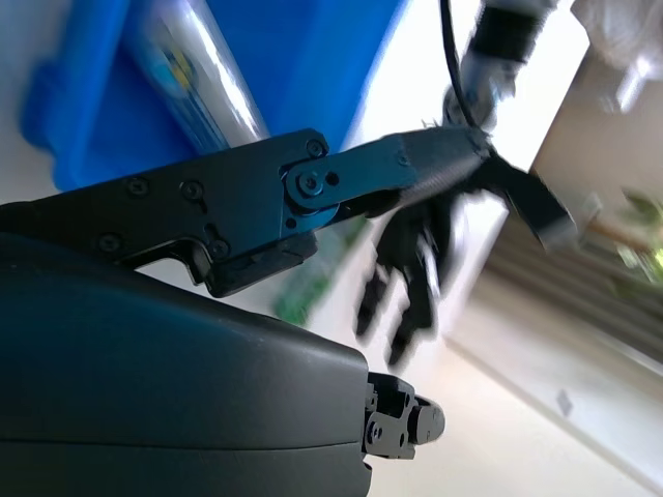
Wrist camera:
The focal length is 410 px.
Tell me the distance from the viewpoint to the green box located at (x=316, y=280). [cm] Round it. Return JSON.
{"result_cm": 46}
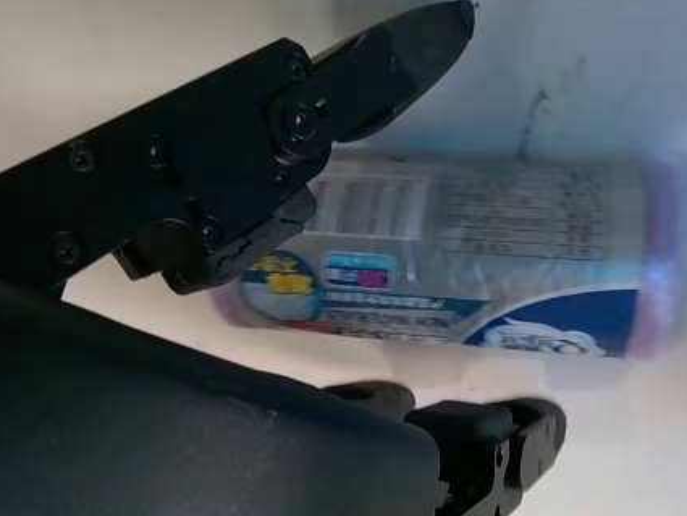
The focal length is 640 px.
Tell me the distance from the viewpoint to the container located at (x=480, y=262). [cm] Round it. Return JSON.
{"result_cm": 14}
